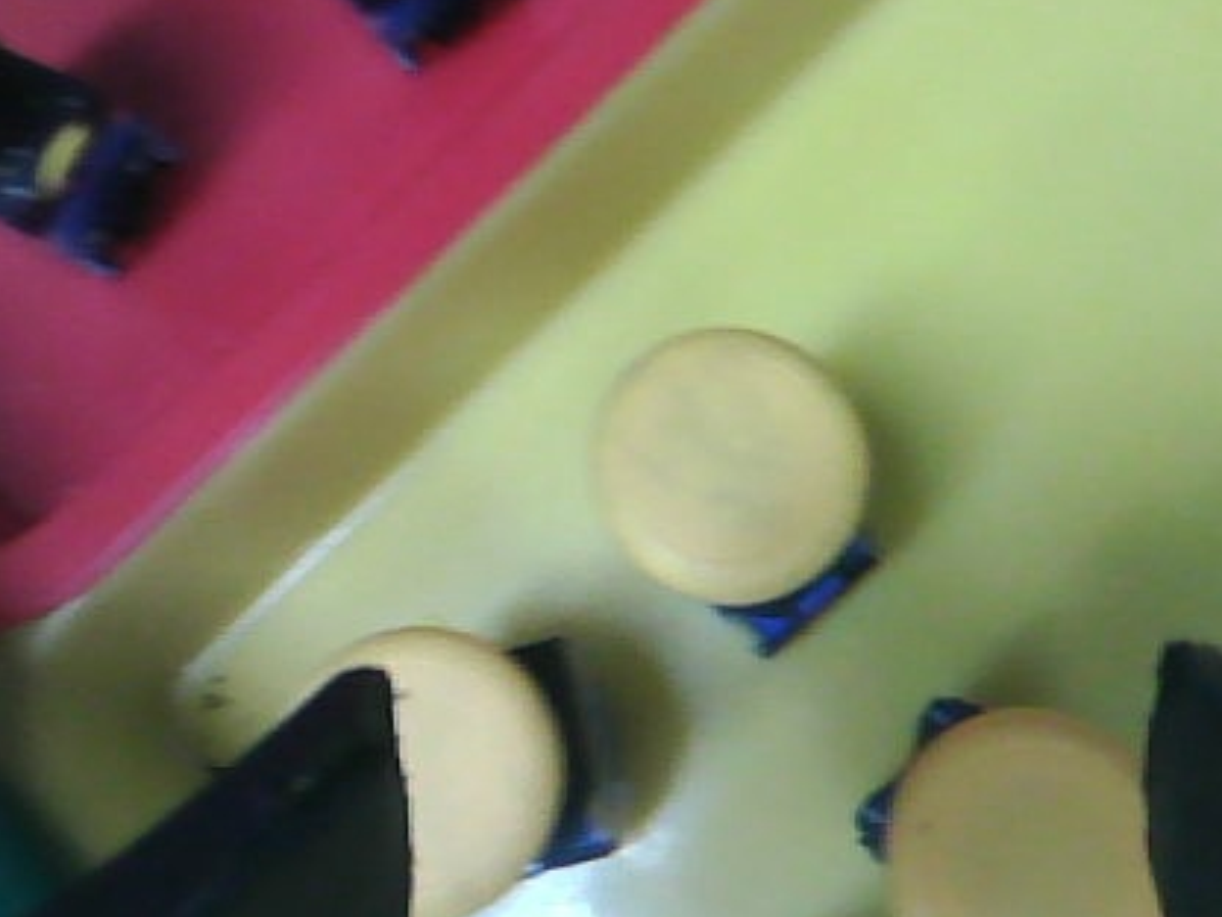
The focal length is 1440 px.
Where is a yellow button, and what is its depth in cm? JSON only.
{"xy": [732, 465], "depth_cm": 19.5}
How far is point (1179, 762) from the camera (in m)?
0.109
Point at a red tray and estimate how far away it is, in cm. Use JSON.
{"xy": [33, 407], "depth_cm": 28.1}
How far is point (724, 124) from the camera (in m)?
0.281
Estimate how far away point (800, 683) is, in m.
0.261
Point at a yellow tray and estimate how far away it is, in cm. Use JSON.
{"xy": [1208, 127], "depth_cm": 28.0}
